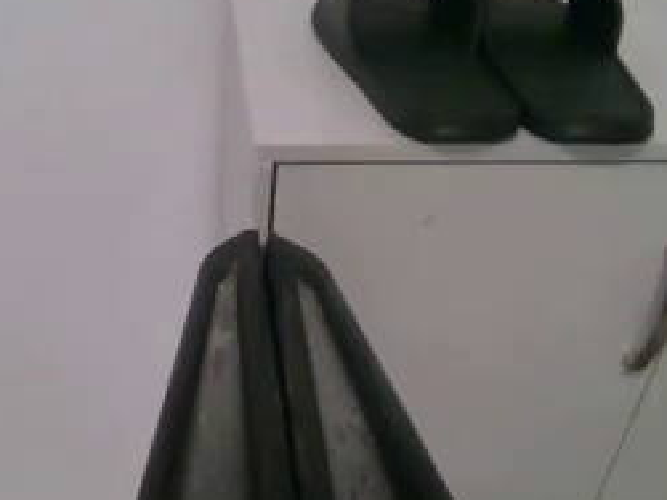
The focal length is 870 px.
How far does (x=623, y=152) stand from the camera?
1.436 ft

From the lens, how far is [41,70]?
630mm

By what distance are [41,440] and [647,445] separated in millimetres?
553

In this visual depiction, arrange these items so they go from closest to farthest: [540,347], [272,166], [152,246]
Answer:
1. [272,166]
2. [540,347]
3. [152,246]

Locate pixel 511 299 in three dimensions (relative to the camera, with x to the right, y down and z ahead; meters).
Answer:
(0.091, 0.026, 0.477)

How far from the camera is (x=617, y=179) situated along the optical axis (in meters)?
0.446

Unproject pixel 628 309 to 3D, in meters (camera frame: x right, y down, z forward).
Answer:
(0.156, 0.033, 0.496)

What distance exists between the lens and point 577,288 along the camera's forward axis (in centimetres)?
48.1

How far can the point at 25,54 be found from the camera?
2.040 feet

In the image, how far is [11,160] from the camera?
662mm

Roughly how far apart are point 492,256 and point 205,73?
29.8cm

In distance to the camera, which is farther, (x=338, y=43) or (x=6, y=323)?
(x=6, y=323)

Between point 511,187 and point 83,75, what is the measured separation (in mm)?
355

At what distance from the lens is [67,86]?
64.0 centimetres

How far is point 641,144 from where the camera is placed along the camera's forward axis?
43.8 cm

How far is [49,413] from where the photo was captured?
80.6 cm

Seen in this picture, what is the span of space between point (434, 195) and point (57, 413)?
52.7 cm

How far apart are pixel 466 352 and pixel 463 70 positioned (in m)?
0.151

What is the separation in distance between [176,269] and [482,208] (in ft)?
1.195

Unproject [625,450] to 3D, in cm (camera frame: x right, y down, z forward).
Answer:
(17.9, 12.6, 56.7)

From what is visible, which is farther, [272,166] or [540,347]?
[540,347]

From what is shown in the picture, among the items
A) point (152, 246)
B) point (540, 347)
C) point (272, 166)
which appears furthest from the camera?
point (152, 246)

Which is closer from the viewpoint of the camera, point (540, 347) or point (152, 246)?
point (540, 347)
